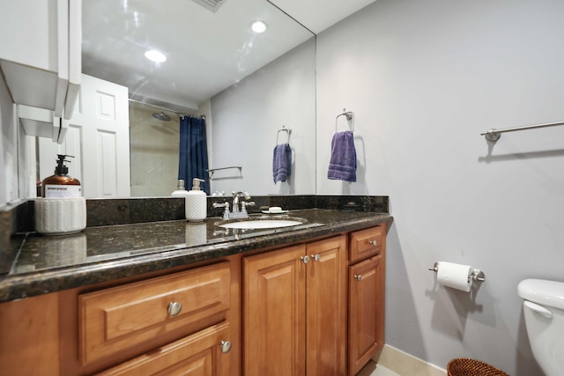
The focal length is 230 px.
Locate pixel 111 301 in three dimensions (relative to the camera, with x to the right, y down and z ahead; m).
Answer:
(-0.34, 0.23, 0.47)

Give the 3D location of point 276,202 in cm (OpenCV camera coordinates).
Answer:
(-4, 10, 165)

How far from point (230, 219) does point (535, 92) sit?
151 cm

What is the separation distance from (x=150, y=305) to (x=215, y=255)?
17 cm

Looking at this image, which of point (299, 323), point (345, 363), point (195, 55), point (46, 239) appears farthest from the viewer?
point (195, 55)

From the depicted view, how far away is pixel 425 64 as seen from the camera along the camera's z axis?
4.37 ft

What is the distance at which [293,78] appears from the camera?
191cm

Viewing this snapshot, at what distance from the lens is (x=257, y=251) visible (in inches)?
30.1

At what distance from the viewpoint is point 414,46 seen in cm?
138

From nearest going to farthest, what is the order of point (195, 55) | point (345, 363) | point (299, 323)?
point (299, 323) → point (345, 363) → point (195, 55)

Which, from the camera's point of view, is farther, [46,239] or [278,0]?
[278,0]

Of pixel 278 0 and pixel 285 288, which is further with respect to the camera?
pixel 278 0

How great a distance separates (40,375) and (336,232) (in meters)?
0.90

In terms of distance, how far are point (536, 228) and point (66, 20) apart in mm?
1735

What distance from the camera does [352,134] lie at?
1611 mm

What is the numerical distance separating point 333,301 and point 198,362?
62cm

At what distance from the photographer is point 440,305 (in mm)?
1260

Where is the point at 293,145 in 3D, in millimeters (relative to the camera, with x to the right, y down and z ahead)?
(88, -339, 1870)

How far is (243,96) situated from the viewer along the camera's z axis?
5.36 ft

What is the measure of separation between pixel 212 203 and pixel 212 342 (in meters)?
0.77

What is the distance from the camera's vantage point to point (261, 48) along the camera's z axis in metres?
1.72

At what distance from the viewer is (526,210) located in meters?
1.03
